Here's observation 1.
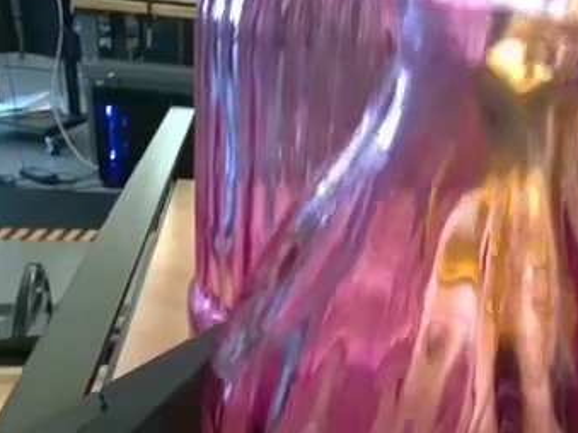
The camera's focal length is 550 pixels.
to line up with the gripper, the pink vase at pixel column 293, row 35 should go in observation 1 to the right.
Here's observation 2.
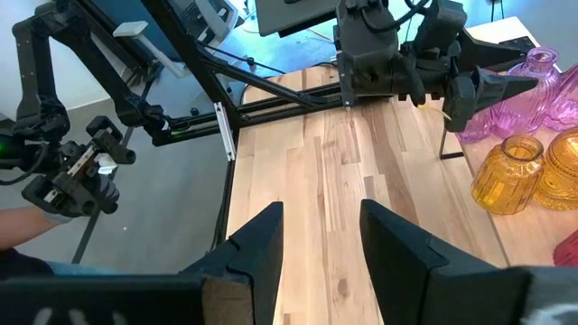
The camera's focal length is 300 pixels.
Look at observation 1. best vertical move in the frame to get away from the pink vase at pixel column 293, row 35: down
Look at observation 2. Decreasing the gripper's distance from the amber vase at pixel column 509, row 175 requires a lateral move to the right.
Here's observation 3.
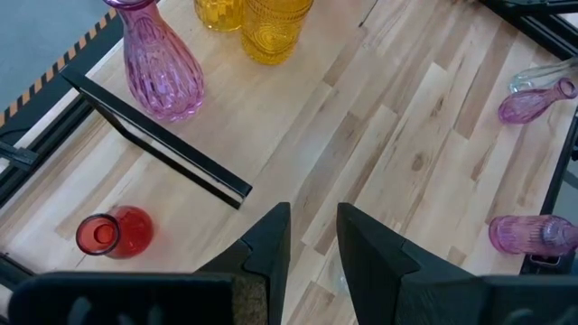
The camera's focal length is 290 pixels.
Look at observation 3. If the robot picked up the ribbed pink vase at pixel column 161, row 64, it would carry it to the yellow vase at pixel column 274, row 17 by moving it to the right in the frame.
